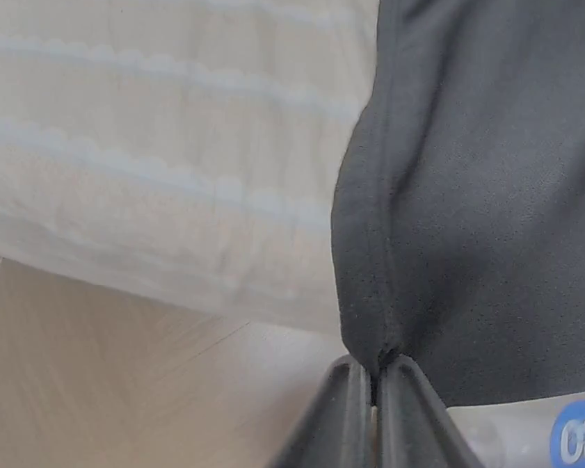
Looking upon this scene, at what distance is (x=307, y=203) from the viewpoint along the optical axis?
0.22m

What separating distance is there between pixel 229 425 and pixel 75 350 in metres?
0.32

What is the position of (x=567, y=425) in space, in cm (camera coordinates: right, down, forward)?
(29.2, 23.2, 31.5)

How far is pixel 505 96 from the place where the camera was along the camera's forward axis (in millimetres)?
202

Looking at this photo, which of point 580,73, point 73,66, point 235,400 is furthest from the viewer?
point 235,400

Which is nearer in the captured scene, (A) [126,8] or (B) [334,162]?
(B) [334,162]

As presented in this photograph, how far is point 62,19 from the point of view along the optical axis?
0.895 feet

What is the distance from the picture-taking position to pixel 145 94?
0.24 metres

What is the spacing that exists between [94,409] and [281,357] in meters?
0.37

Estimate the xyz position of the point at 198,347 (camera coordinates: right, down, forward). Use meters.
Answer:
(-0.166, 0.198, 0.638)

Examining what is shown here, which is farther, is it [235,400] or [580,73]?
[235,400]

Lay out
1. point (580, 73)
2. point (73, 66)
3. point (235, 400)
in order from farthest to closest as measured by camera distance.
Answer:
point (235, 400), point (73, 66), point (580, 73)

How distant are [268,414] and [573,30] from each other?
667mm

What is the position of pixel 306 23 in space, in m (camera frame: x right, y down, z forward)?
(0.006, -0.160, 0.251)

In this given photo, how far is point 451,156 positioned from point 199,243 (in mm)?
168

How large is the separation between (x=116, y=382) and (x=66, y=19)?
591 millimetres

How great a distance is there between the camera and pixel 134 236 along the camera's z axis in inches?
9.71

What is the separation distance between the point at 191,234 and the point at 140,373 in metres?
0.52

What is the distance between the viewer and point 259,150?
23.0cm

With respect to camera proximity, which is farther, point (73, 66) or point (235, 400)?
point (235, 400)

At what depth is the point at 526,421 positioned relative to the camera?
1.068ft

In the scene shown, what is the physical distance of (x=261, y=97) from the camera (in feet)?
0.78

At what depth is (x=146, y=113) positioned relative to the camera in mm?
242
